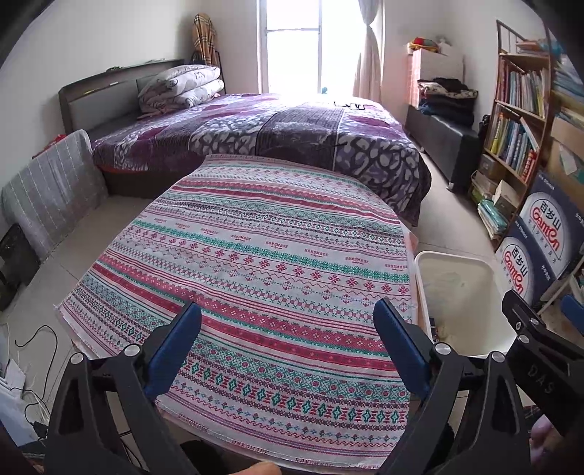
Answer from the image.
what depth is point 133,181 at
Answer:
97.2 centimeters
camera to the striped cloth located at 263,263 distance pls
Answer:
36.7 centimeters
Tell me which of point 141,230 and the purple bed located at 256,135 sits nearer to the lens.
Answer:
Point 141,230
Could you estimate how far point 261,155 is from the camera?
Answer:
70.2 centimeters
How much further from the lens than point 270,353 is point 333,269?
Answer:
10.2 centimeters
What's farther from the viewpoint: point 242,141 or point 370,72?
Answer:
Point 370,72
